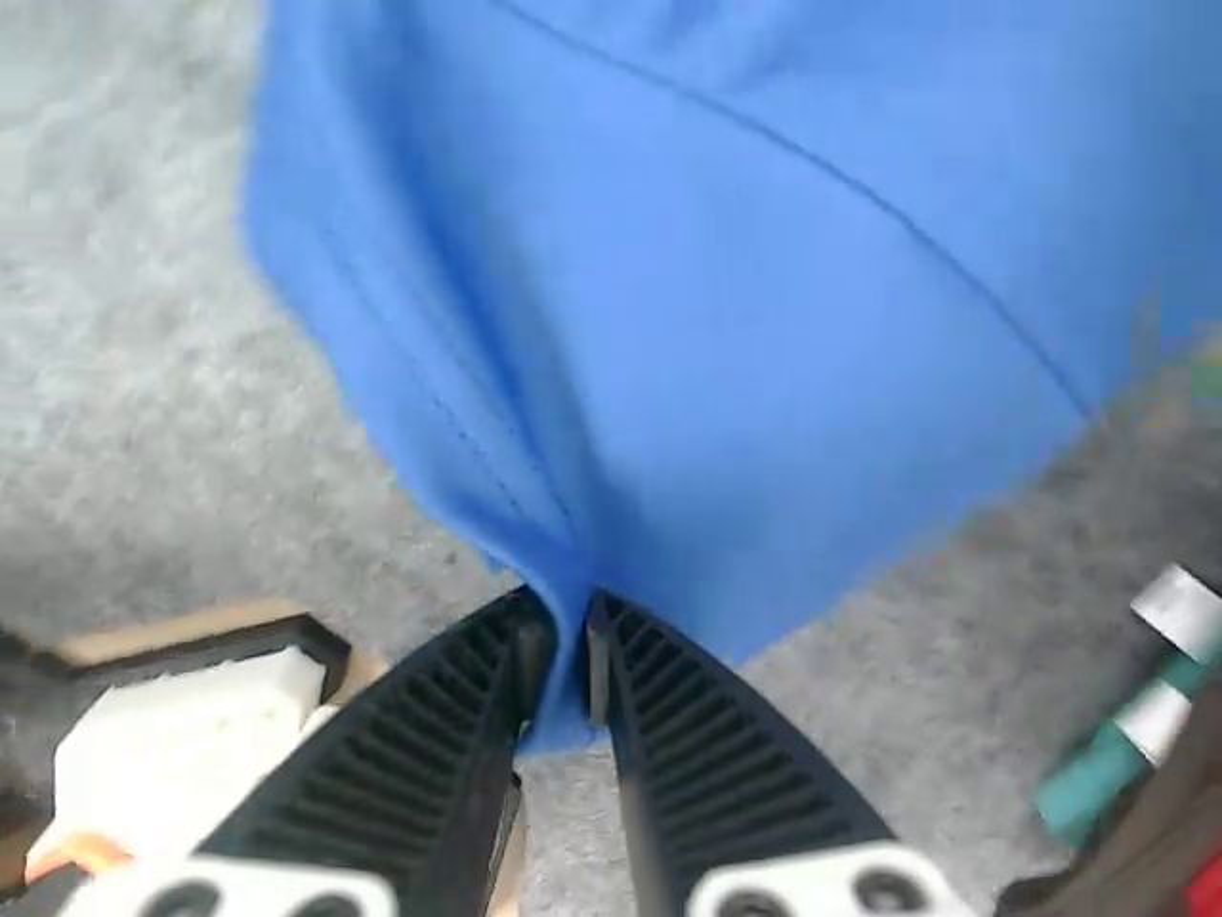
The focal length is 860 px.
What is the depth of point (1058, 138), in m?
0.15
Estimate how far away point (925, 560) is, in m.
0.19
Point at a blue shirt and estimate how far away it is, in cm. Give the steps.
Position in the image: (726, 325)
Edges: (337, 376), (1137, 376)
Apparent span = 1137 - 337 = 800 px
Real span ≈ 15.7 cm
Distance = focal length · real span / apparent span = 860 · 15.7 / 800 = 16.9 cm
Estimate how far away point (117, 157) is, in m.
0.16
